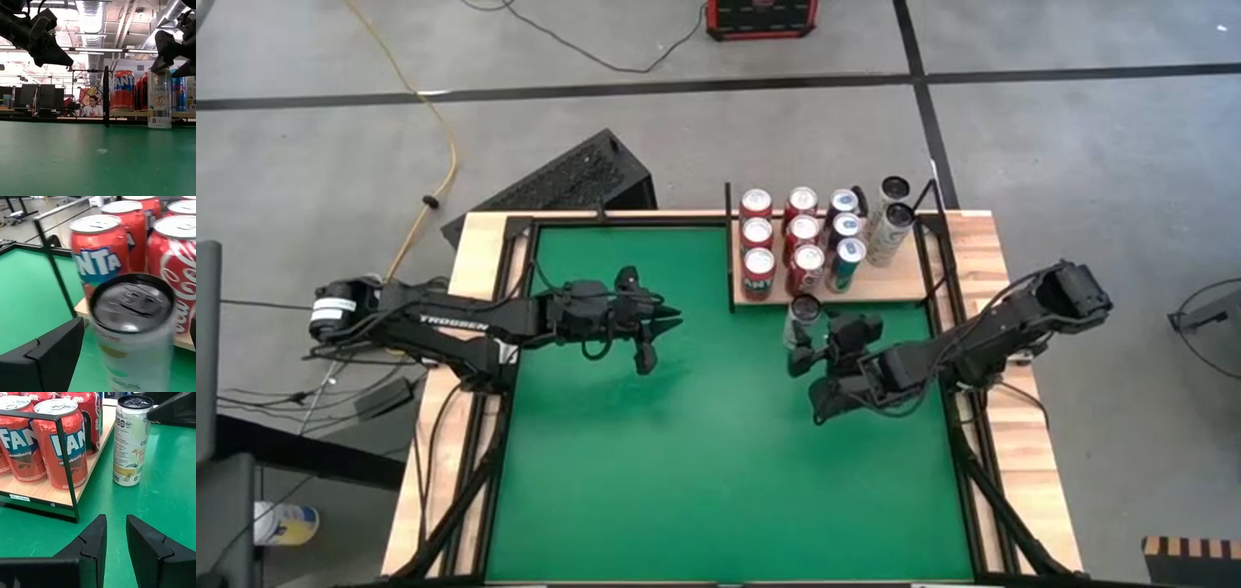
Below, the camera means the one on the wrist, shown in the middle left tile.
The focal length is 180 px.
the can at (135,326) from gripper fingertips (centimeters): 2
